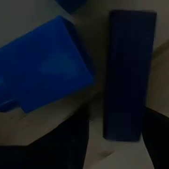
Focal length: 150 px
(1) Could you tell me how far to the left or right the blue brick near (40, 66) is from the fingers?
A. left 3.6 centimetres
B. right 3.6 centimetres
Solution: A. left 3.6 centimetres
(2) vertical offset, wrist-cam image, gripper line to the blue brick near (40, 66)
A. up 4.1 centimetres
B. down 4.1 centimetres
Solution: A. up 4.1 centimetres
